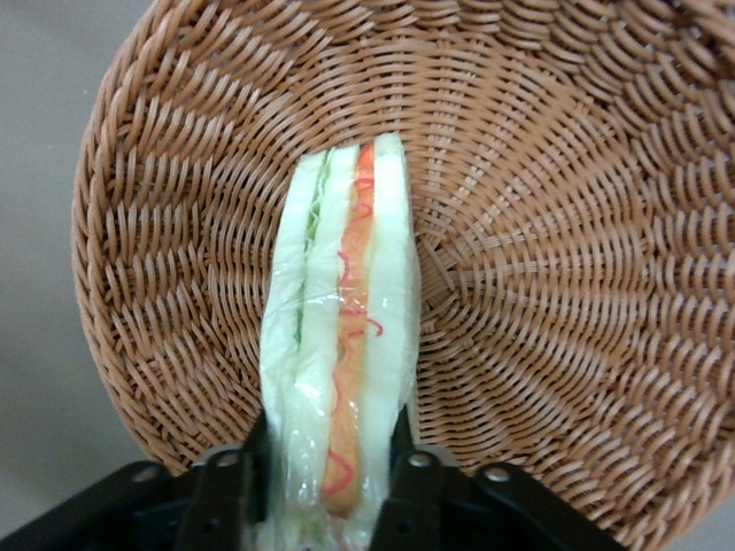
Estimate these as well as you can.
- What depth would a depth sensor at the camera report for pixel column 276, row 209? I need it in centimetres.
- Approximately 21.6cm
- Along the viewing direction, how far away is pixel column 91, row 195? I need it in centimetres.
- Approximately 18.4cm
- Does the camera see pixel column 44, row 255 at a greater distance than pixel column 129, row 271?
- Yes
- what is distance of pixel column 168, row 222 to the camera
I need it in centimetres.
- Approximately 21.1cm
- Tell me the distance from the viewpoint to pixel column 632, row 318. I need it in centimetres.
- Approximately 20.1cm
